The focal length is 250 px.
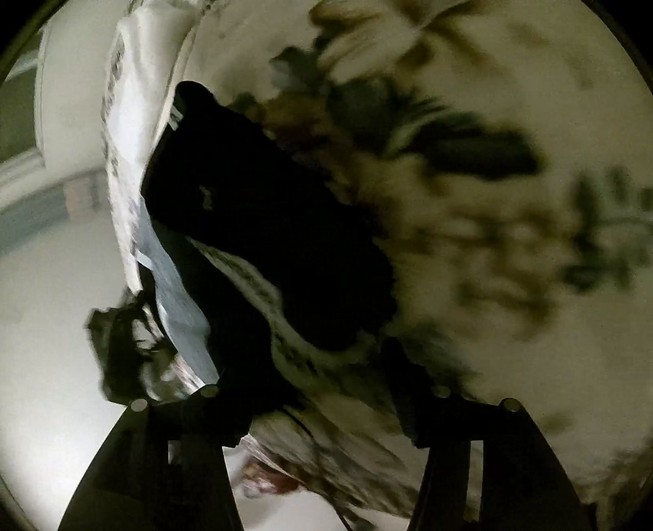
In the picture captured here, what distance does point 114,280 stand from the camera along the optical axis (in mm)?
1395

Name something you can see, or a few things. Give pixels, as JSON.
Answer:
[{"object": "pale blue-grey cloth", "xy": [179, 293]}]
